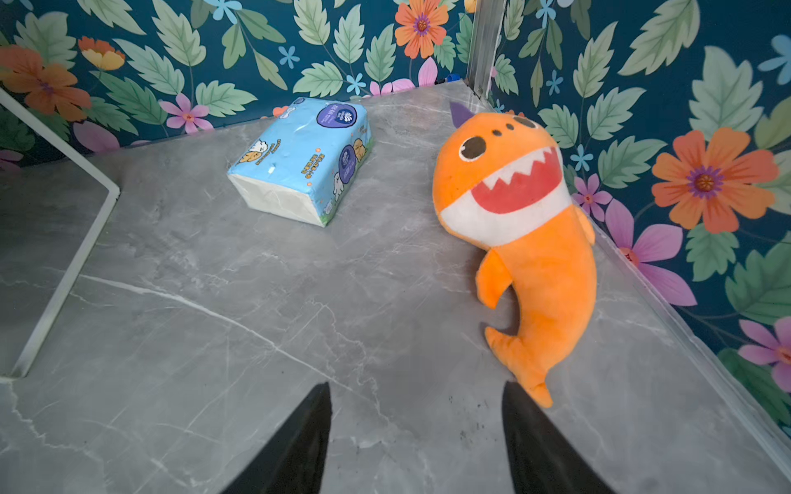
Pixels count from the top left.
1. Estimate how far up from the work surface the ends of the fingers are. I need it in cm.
The tips are 14 cm up.
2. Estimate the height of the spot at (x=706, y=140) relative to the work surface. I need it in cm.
It's 9 cm up.
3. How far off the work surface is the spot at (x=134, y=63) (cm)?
Its height is 8 cm.
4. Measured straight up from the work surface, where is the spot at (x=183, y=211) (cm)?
It's 0 cm up.
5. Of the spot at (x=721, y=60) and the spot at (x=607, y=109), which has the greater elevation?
The spot at (x=721, y=60) is higher.
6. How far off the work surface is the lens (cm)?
It's 24 cm up.
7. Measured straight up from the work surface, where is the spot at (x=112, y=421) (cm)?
It's 0 cm up.
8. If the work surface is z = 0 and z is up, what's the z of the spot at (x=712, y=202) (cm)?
Its height is 5 cm.
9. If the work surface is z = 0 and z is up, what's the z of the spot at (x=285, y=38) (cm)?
Its height is 8 cm.
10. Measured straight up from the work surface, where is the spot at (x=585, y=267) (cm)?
It's 6 cm up.
